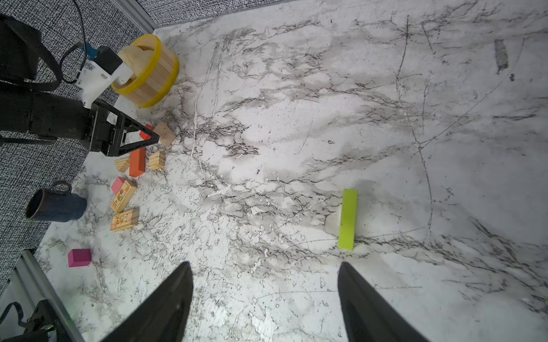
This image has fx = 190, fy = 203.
farthest of the dark mug seen at (56, 204) and pixel (470, 272) ... dark mug seen at (56, 204)
farthest of the green bar seen at (348, 221) and the pink block seen at (117, 183) ... pink block
farthest of pixel (223, 324) and pixel (309, 30) ... pixel (309, 30)
farthest of pixel (308, 278) and the magenta cube seen at (79, 257) ... magenta cube seen at (79, 257)
farthest of pixel (364, 322) and pixel (98, 113) ... pixel (98, 113)
lens-to-pixel (365, 286) distance (cm) ... 7.4
the dark mug seen at (56, 204) / the pink block seen at (117, 183) distance (cm) ... 13.6
direct distance pixel (223, 324)–the green bar seen at (348, 221) (cm) ... 20.5
